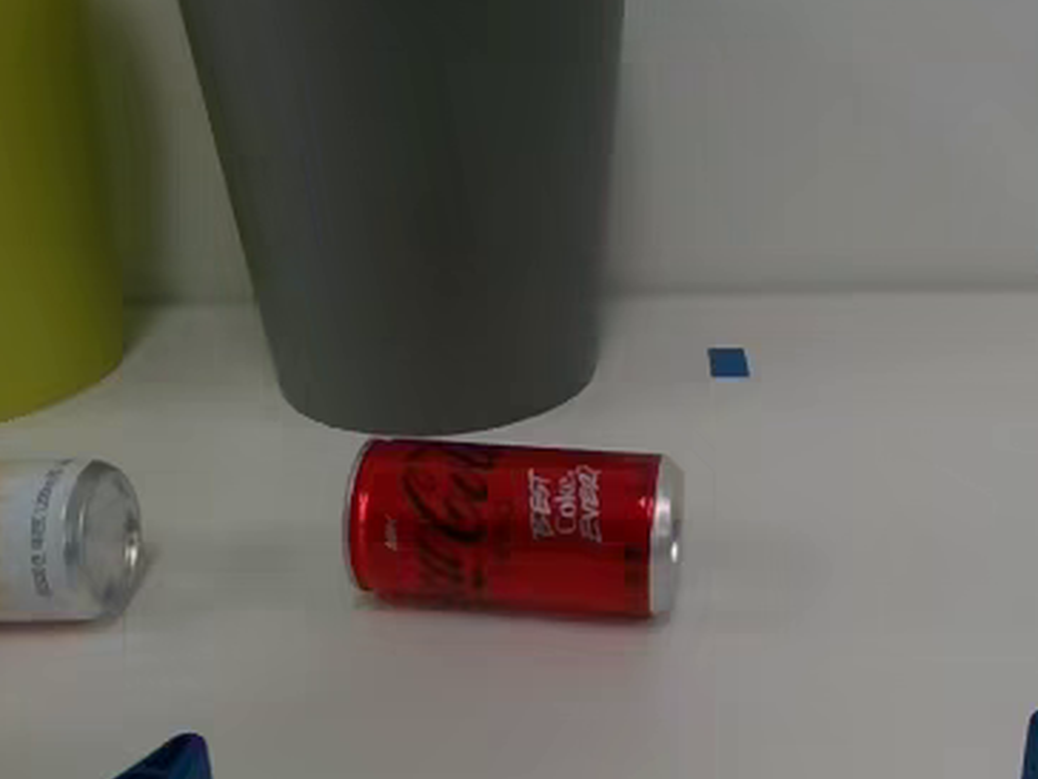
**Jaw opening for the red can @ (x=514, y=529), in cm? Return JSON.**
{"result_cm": 5.5}

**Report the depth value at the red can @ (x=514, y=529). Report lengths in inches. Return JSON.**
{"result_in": 13.8}

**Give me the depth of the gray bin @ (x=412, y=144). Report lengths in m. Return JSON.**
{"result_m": 0.436}

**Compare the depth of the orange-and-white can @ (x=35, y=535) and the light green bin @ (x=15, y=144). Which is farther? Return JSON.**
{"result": "light green bin"}

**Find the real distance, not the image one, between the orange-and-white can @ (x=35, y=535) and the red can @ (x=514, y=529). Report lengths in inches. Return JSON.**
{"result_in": 5.8}

